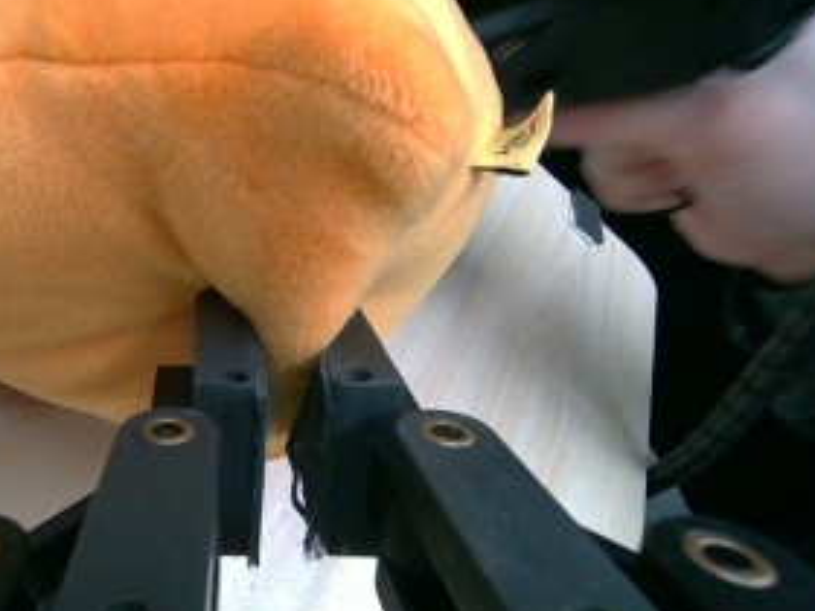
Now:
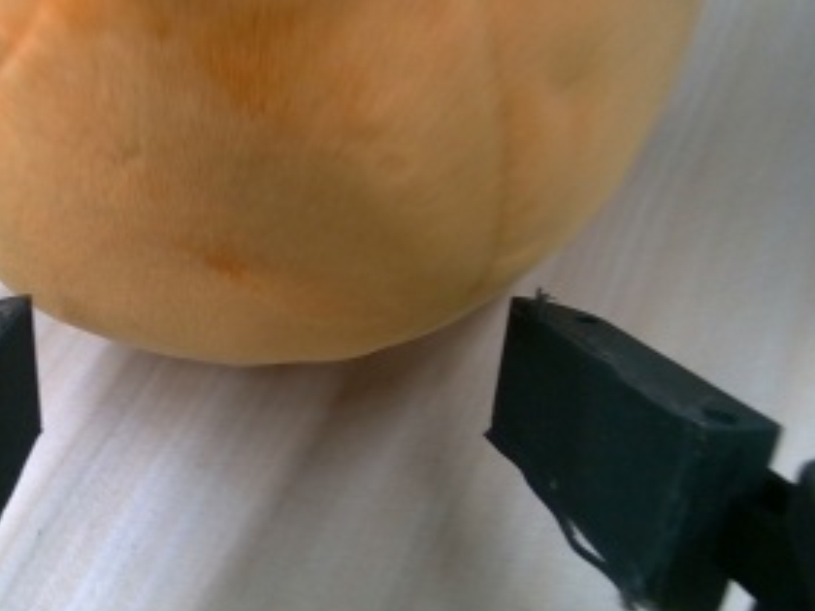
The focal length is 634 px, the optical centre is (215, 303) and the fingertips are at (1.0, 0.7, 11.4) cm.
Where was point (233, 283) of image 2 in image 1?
[87, 307]
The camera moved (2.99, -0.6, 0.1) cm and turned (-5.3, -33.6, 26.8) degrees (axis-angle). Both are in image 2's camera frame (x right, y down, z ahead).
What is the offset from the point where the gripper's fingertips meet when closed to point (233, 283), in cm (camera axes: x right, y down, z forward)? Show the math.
Same point in image 1: (87, 307)
Lens distortion: small
Corrected for the turn = (87, 307) rotated by (5.3, 33.6, -26.8) degrees = (461, 217)
Disparity in x = 461 − 233 = 228 px
Pixels from centre = 461 − 215 = 246 px
Depth = (focal length × move right − pixels from centre × move ahead) ÷ disparity = (634 × 2.99 − 246 × 0.1) ÷ 228 = (1895.66 − 24.6) ÷ 228 = 1871.06 ÷ 228 = 8.2 cm
Right of the camera = (x − centre x) × depth ÷ focal length = (233 − 215) × 8.2 ÷ 634 = 0.2 cm
Down from the camera = (y − centre y) × depth ÷ focal length = (283 − 303) × 8.2 ÷ 634 = -0.3 cm
From the fingertips = (right, down, depth) − fingertips = (0.2, -0.3, 8.2) − (1.0, 0.7, 11.4) = (-0.8, -1.0, -3.2) cm
If I closed now, would that point be between the fingertips? no
